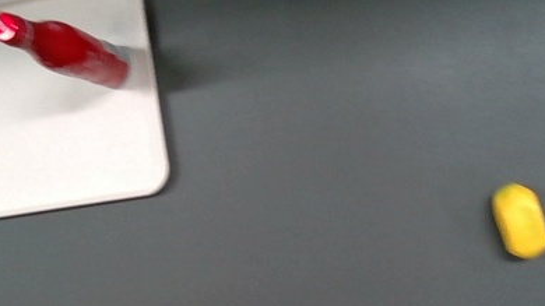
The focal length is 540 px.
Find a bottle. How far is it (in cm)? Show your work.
Position in the image: (57, 45)
Endpoints: (49, 68), (69, 26)
Apparent span = √((69 − 49)² + (68 − 26)²) = 47 px
Real span ≈ 4.8 cm
Depth = focal length × real span ÷ apparent span = 540 × 4.8 ÷ 47 = 55.1 cm
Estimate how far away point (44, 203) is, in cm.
69.2
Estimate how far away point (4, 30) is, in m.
0.479
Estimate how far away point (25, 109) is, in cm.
68.5
